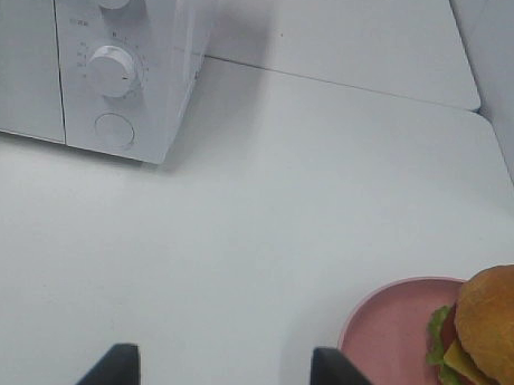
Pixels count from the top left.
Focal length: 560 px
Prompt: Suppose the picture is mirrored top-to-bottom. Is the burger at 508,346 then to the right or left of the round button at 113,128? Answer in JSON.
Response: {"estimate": "right"}

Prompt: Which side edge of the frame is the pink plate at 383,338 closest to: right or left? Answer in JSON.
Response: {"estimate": "right"}

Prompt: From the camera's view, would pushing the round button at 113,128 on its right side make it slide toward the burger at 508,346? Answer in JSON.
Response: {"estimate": "no"}

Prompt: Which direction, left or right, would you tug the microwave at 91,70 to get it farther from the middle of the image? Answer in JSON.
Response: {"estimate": "left"}

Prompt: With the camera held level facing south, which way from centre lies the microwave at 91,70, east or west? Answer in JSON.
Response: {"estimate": "east"}

